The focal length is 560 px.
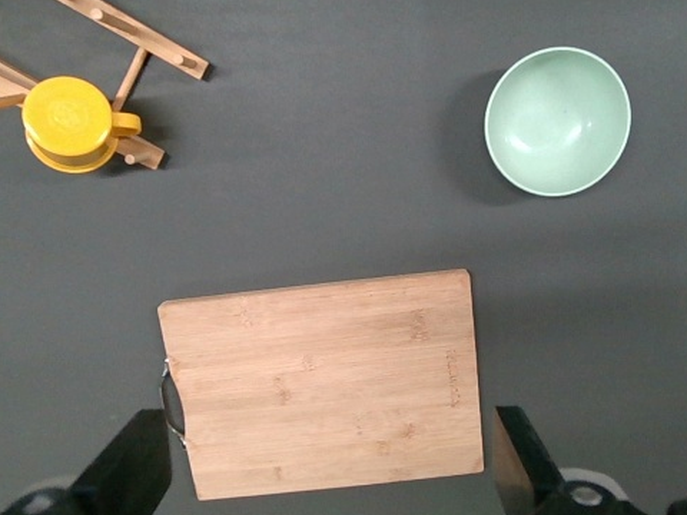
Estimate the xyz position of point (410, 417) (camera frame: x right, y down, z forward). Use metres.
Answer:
(0.074, 0.176, 0.617)

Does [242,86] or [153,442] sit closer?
[153,442]

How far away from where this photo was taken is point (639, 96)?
53.5 centimetres

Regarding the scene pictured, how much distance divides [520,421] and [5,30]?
610 millimetres

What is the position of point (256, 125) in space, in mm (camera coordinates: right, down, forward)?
(-87, -134, 557)

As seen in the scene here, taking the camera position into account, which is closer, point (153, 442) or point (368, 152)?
point (153, 442)

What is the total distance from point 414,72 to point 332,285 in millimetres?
232

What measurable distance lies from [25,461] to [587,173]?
2.274 feet

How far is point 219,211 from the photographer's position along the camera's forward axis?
22.85 inches

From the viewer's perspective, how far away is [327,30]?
531 millimetres

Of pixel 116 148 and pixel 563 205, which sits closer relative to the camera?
pixel 116 148

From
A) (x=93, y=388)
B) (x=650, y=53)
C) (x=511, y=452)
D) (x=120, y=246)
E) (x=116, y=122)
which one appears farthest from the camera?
(x=93, y=388)

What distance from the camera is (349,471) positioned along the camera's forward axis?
0.64m

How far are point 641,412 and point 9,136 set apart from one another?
0.74 m

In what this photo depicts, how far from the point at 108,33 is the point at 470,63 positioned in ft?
1.17

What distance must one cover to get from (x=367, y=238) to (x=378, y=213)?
0.093 feet

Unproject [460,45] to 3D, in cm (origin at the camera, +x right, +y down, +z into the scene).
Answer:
(11.4, -20.8, 52.9)

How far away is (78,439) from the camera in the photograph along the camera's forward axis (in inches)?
25.71

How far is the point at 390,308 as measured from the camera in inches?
23.05

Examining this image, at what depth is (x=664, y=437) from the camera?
627 millimetres

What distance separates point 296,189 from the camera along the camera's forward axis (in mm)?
572

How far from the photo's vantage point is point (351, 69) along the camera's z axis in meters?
0.54

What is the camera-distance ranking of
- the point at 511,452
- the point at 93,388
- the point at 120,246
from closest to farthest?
the point at 511,452 → the point at 120,246 → the point at 93,388
